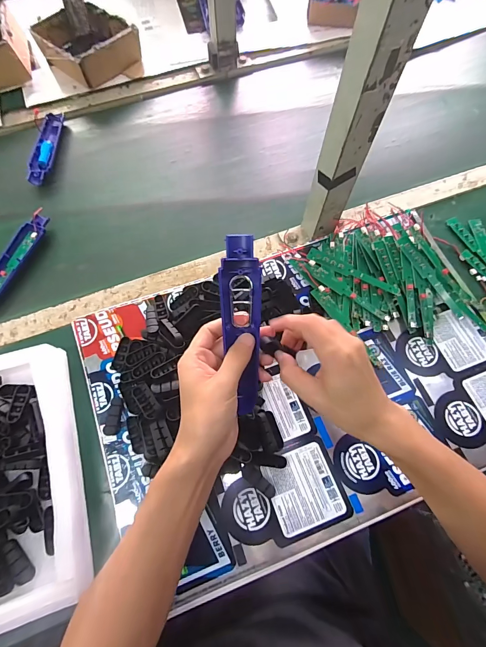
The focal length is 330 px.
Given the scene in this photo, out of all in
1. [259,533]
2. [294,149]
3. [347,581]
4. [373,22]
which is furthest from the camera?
[294,149]

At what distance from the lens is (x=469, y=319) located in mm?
467

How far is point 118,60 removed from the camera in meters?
0.65

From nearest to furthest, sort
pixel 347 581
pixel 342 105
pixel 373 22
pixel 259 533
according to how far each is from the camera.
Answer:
pixel 373 22
pixel 342 105
pixel 259 533
pixel 347 581

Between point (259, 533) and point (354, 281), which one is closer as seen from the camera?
point (259, 533)

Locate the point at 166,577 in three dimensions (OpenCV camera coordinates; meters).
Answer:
(-0.069, 0.227, 0.291)

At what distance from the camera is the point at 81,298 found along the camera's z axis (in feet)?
1.63

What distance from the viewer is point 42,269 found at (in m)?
0.52

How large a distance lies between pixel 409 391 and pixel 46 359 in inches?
18.91

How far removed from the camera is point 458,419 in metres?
0.42

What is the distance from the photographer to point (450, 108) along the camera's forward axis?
66.3cm

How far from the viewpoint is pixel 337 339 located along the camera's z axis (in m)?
0.29

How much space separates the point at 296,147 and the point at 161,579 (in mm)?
671

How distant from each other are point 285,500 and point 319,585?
0.17 meters

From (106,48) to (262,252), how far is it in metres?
0.52

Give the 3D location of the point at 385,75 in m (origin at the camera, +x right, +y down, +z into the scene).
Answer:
(0.131, -0.229, 0.300)

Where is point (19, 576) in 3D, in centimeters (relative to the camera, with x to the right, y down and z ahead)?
(-23.6, 26.7, 34.4)

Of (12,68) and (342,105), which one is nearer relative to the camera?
(342,105)

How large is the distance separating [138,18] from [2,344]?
32.09 inches

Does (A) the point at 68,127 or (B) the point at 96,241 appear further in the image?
(A) the point at 68,127

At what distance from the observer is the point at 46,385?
0.41 metres

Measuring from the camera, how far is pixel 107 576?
0.28 m

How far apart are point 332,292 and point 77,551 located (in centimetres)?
44.4
